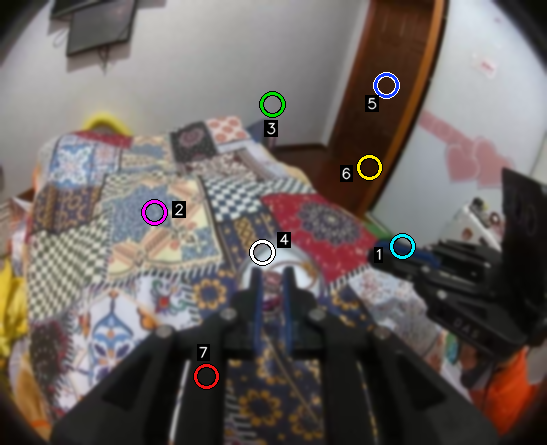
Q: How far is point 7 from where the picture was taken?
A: approximately 1.9 inches
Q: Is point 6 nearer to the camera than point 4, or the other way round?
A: point 4
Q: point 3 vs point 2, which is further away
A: point 3
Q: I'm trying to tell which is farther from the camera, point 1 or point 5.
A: point 5
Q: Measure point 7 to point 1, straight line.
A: approximately 6.3 inches
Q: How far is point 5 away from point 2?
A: approximately 76.4 inches
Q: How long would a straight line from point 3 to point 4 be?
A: approximately 63.1 inches
